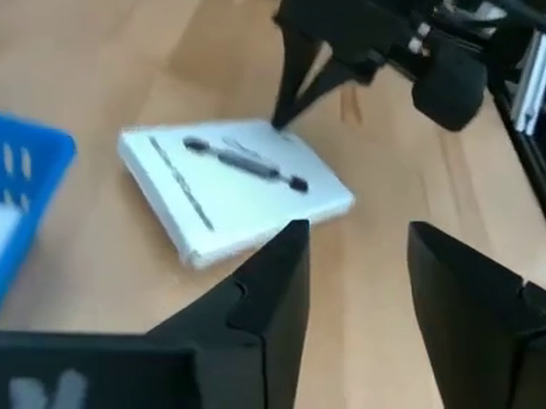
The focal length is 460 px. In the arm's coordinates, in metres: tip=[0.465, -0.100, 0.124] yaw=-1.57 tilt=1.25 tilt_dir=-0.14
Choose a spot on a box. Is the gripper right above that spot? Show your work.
Box: pixel (237, 185)
Where the gripper would land: below the image
Offset right in the image ≈ -0.009 m
Offset up in the image ≈ 0.115 m
Image right, in the arm's axes = (cos(yaw), sin(yaw)) = (cos(-1.57), sin(-1.57)) = (0.001, -1.000)
Image up, in the arm's axes = (-sin(yaw), cos(yaw)) = (1.000, 0.001)
Move = offset right · image right + offset up · image up = -0.009 · (0.001, -1.000) + 0.115 · (1.000, 0.001) = (0.115, 0.009) m
New position = tip + move = (0.465, -0.100) + (0.115, 0.009) = (0.580, -0.091) m
Distance to move = √(0.115² + 0.009²) = 0.115 m
Lined up (within 0.02 m)? 0.115 ≥ 0.02, so no
